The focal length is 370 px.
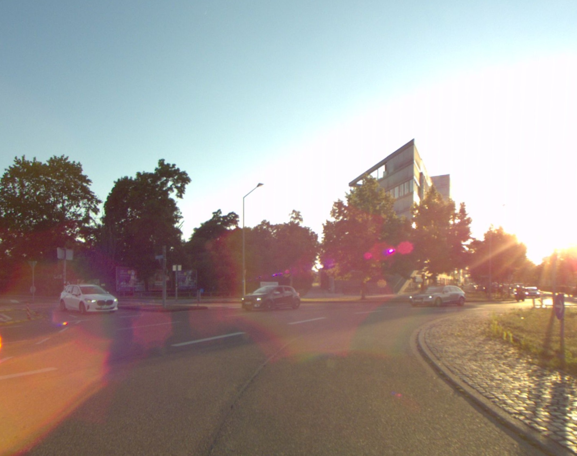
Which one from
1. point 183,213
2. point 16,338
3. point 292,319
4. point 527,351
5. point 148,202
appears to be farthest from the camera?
point 183,213

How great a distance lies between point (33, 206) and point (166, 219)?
1822 cm

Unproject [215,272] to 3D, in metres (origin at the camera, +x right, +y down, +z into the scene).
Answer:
(-10.22, 5.97, 49.19)

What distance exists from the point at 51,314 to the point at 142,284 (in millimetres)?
22955

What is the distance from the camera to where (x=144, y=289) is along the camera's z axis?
40.1 metres

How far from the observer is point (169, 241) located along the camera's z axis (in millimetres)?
37961

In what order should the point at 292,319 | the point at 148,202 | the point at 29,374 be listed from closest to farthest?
the point at 29,374, the point at 292,319, the point at 148,202

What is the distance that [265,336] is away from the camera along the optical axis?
35.6 ft

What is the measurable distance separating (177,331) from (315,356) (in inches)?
233

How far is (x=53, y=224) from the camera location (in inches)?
1949

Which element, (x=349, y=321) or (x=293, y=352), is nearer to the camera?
(x=293, y=352)

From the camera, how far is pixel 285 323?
48.1 feet

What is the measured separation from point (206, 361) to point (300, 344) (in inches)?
117

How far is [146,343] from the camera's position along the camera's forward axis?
31.0 feet

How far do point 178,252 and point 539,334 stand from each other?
34486mm

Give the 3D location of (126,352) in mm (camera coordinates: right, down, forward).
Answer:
(-3958, 2987, 8135)

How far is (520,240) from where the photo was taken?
215 ft

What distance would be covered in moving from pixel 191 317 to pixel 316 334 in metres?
8.21

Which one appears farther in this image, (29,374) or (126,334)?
(126,334)

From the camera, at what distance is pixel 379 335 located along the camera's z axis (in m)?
11.3

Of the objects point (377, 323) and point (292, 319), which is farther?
point (292, 319)

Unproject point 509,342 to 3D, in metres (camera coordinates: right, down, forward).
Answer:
(5.15, 2.79, 9.39)

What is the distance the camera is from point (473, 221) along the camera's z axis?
44.1 m
